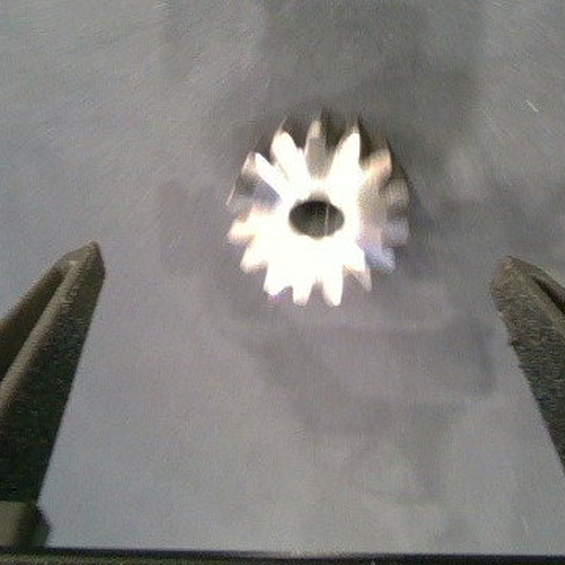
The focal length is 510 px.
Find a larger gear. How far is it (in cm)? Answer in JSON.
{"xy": [320, 196], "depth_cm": 14.4}
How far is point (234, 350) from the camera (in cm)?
21.1
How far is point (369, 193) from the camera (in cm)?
13.8
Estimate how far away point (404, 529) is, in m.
0.25
